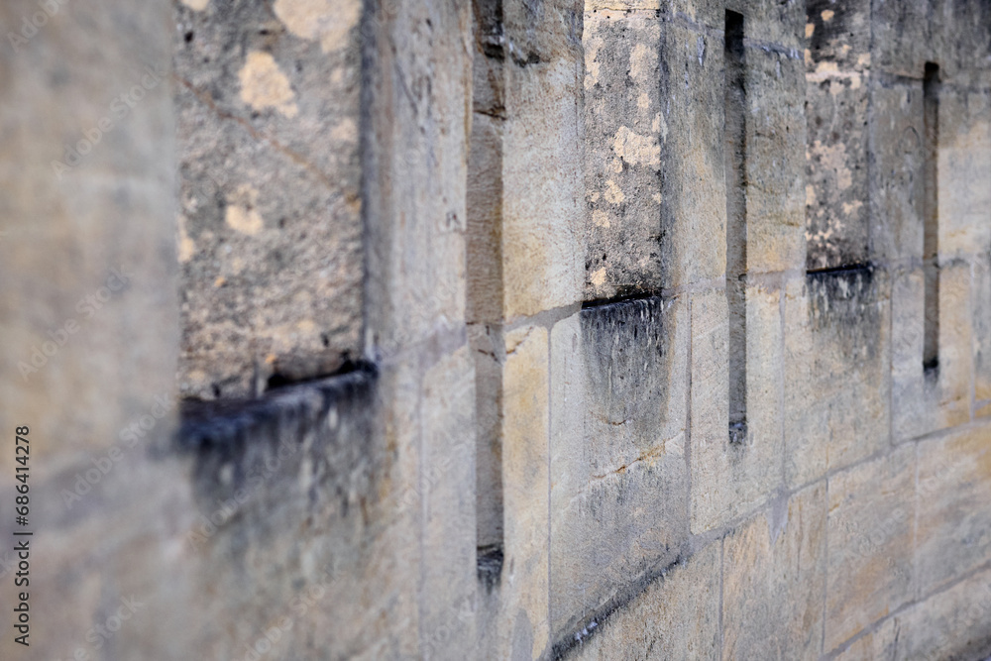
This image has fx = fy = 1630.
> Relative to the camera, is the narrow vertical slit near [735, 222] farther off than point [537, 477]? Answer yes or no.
yes
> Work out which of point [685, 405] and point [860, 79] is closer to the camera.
point [685, 405]
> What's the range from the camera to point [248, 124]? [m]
1.78 metres
